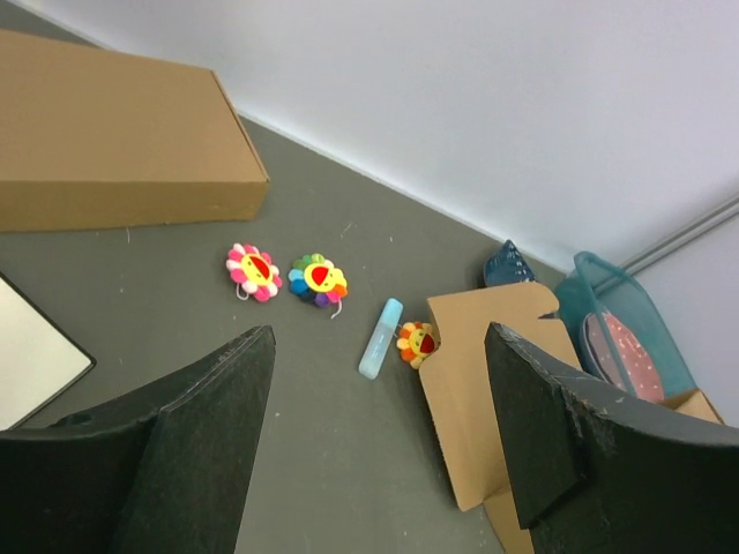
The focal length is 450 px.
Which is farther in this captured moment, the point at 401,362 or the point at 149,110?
the point at 401,362

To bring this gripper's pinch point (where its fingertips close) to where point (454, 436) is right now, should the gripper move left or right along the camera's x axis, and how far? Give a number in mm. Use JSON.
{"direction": "right", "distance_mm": 87}

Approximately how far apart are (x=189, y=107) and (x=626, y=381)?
70.3 cm

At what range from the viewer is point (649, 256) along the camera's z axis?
3.098ft

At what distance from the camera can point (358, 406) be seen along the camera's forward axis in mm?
481

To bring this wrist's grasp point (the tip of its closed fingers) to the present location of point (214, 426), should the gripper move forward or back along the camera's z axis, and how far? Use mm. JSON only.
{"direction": "back", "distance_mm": 52}

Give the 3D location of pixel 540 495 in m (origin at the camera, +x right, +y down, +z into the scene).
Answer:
(0.036, 0.048, 0.098)

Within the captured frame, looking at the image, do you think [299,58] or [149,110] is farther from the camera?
[299,58]

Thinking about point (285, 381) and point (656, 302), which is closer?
point (285, 381)

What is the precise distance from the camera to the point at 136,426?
6.9 cm

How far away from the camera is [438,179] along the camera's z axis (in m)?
0.777

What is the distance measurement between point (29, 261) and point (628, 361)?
0.911 metres

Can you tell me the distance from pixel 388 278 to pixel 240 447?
0.513 metres

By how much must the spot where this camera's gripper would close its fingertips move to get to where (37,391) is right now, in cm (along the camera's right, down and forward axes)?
(-23.8, 6.1, 16.4)

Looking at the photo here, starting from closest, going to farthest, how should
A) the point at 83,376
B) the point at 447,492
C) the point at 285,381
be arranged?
the point at 83,376
the point at 285,381
the point at 447,492

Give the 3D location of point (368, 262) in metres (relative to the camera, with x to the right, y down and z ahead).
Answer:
(-0.009, -0.021, 0.620)

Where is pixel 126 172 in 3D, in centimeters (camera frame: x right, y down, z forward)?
(-22.4, -9.5, 40.3)

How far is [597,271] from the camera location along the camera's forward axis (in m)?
0.915

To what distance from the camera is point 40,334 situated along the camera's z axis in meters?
0.334

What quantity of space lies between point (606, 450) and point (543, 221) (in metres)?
0.862

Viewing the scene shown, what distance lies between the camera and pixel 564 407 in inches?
3.34

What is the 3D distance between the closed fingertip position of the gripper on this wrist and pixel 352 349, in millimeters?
377

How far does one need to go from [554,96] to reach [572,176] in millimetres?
172

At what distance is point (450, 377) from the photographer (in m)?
0.526

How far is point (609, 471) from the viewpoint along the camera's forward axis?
6.8 cm

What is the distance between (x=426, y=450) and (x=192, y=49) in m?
0.587

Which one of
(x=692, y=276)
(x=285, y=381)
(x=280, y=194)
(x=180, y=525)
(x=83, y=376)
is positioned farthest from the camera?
(x=692, y=276)
